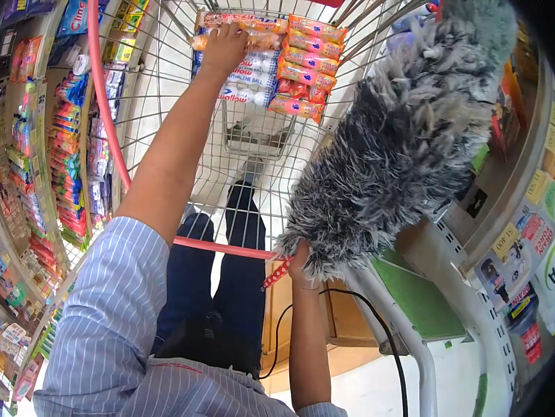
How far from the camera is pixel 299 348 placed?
0.973 ft

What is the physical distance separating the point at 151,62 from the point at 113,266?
3.325ft

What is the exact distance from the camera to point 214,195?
0.844 m

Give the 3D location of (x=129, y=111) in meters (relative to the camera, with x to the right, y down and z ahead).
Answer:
(-0.670, -0.456, 0.733)

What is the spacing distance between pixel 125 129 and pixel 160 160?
2.957 ft

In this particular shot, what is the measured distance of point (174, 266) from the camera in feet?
1.524

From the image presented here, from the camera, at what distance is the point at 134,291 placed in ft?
0.418

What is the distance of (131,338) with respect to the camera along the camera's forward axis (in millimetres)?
108

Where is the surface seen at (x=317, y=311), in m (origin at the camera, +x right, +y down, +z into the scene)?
(0.067, 0.164, 0.312)

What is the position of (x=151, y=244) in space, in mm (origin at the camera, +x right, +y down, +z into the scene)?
(-105, 30, 156)

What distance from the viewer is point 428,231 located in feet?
2.100

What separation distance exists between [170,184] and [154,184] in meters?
0.017

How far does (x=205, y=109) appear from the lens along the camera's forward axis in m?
0.257

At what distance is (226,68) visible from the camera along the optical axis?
1.042 feet

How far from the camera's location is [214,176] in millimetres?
908
